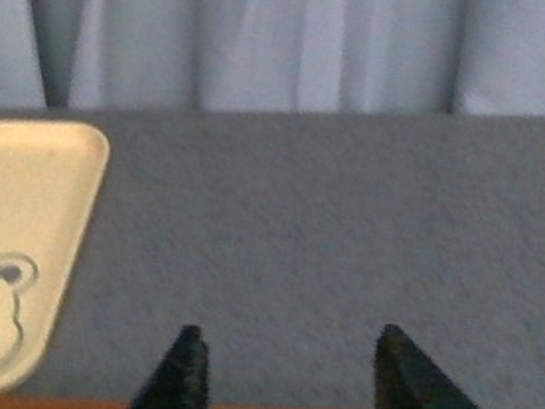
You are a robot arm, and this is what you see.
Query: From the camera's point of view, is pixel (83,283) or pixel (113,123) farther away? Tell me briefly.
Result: Pixel (113,123) is the more distant one.
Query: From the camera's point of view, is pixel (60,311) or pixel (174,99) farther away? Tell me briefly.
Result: Pixel (174,99) is the more distant one.
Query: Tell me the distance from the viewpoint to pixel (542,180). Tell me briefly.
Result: Estimated at 515 mm.
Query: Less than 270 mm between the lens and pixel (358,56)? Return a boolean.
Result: false
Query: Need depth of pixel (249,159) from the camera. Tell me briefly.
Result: About 534 mm from the camera.
